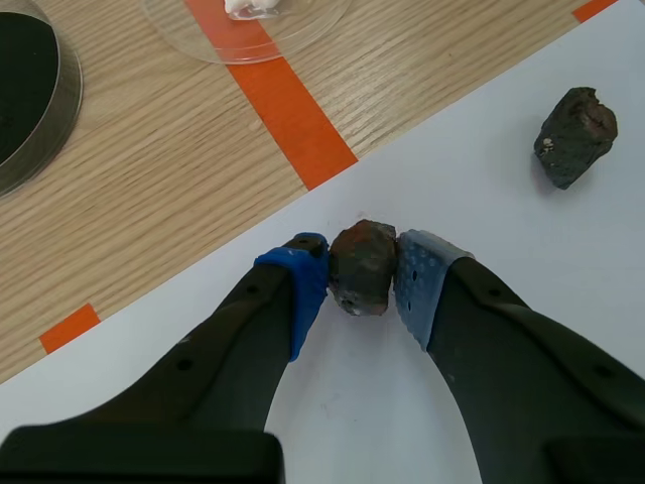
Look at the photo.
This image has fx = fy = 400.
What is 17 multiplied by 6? 17 multiplied by 6 is 102.
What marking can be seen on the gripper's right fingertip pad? It has a pattern of small dark dots.
Say whether the spot at pixel (622, 390) sits closer to the lens than the spot at pixel (587, 299) does. Return a boolean. true
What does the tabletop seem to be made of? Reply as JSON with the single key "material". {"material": "wood or a wood-look laminate"}
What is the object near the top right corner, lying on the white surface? It is a dark, rough chunk that looks like a piece of rock.
Taking the spot at pixel (216, 361) as the closer one, how much farther is the paper near (560, 270)? Give it in centimeters. A rough figure will do. Number only. 5
